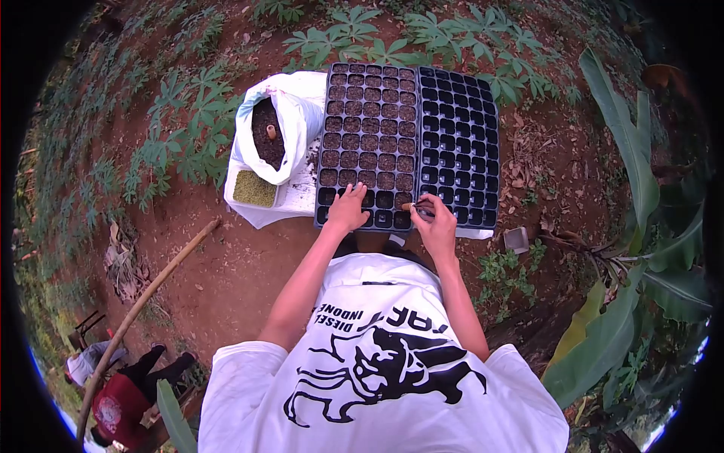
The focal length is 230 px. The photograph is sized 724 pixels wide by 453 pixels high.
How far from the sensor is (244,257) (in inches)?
57.54

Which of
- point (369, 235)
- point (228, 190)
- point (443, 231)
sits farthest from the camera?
point (369, 235)

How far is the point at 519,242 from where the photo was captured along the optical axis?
4.232 ft

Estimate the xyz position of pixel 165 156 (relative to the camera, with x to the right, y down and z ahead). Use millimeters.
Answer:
(-813, -306, 626)

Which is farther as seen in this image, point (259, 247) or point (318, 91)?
point (259, 247)

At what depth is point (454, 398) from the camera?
182 mm

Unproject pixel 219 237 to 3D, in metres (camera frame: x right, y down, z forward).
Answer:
(-1.046, 0.032, 1.396)

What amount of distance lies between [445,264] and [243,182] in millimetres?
603

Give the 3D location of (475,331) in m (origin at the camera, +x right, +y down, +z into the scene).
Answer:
(0.209, 0.192, 0.385)

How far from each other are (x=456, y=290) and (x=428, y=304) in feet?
0.271

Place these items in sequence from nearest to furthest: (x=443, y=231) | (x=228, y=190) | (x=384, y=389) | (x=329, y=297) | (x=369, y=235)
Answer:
(x=384, y=389), (x=329, y=297), (x=443, y=231), (x=228, y=190), (x=369, y=235)

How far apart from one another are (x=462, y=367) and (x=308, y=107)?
652 millimetres

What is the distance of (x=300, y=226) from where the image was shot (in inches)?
54.46

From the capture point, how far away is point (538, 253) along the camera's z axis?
824 mm

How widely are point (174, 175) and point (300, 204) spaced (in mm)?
1413

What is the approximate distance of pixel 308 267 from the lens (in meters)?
0.415

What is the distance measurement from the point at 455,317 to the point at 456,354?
15.6cm

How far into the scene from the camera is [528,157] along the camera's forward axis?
127.8 cm

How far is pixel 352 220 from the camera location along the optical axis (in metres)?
0.494

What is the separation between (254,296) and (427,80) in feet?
5.290

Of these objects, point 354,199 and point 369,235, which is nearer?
point 354,199

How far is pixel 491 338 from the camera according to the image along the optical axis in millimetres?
1497

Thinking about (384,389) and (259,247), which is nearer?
(384,389)
